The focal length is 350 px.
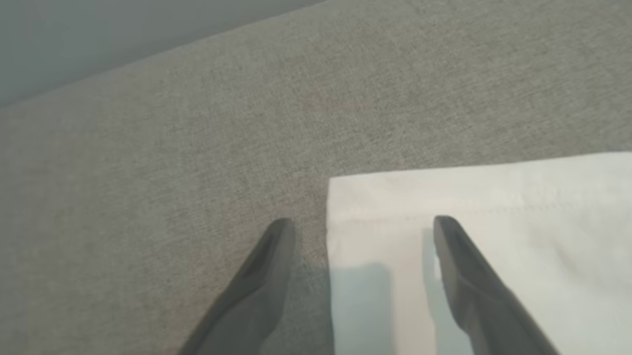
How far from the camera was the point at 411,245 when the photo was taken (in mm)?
109

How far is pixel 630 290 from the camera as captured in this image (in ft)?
0.303

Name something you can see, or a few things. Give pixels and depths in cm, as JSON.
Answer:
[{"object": "white sleeve", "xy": [522, 236], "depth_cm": 10.5}]

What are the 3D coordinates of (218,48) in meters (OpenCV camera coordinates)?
(-0.039, -0.053, 0.154)

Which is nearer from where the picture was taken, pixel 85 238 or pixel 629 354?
pixel 629 354

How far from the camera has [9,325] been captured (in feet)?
0.369

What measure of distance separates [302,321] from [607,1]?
0.622 feet

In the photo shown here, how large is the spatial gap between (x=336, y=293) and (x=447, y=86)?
0.087m

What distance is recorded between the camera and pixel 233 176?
12.4cm

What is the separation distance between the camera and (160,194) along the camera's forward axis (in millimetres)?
125

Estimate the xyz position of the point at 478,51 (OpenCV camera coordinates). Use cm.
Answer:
(6.6, -5.2, 13.6)

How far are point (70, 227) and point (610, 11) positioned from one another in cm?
23.1

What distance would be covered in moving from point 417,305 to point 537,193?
5.6 cm

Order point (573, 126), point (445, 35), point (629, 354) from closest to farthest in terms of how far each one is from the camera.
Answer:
point (629, 354)
point (573, 126)
point (445, 35)

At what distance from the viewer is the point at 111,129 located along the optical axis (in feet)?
0.462

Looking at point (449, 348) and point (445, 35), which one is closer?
point (449, 348)

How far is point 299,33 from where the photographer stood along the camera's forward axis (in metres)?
0.154

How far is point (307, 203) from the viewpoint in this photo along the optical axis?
0.117 meters
